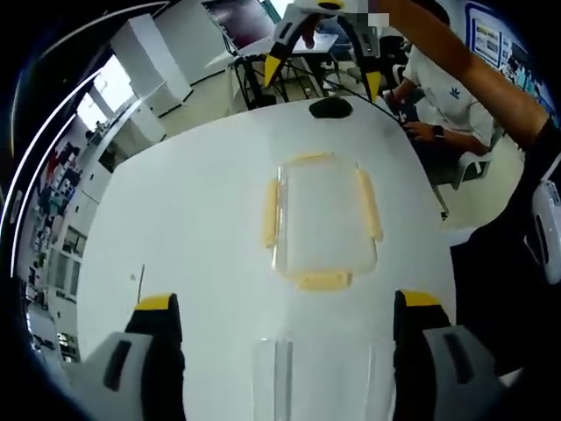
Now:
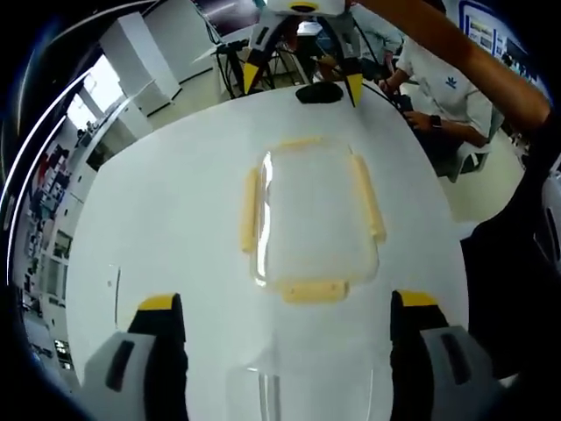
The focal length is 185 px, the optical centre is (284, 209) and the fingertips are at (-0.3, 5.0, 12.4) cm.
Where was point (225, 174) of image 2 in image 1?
[247, 181]
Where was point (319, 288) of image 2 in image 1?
[328, 278]
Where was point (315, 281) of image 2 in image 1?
[324, 272]
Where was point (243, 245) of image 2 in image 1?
[265, 242]
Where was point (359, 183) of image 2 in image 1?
[363, 194]
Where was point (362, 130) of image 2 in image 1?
[367, 145]
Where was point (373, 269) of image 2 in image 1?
[372, 263]
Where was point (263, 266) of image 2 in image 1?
[282, 259]
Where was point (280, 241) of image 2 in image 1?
[295, 239]
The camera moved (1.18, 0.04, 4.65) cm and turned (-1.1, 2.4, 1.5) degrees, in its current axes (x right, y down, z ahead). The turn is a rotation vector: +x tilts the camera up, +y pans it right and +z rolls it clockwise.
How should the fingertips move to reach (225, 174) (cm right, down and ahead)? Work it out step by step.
In image 1: (247, 181)
Lens distortion: too large to triangulate
Estimated depth ≈ 27.9 cm
Right of the camera ≈ -9.4 cm
Down from the camera ≈ -5.6 cm
From the fingertips = (right, down, depth) - fingertips = (-9.4, -5.6, 27.9) - (-0.3, 5.0, 12.4) = (-9.1, -10.6, 15.5) cm
Would closing now pinch that exact spot? no
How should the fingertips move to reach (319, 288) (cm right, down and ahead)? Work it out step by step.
In image 1: (328, 278)
Lens distortion: small
Without the rotation = (328, 278) rotated by (1.1, -2.4, -1.5) degrees = (321, 272)
Parallax in y = 272 - 288 = -16 px
Pixels from centre = 272 - 209 = 63 px
Depth = (focal length × move down - pixels from centre × move ahead) / parallax = (185 × 0.04 - 63 × 4.65) / (-16) = (7.4 - 292.95) / (-16) = -285.55 / (-16) = 17.8 cm
Right of the camera ≈ 3.6 cm
Down from the camera ≈ 8.2 cm
From the fingertips = (right, down, depth) - fingertips = (3.6, 8.2, 17.8) - (-0.3, 5.0, 12.4) = (3.9, 3.2, 5.4) cm
Would closing now pinch that exact spot? no
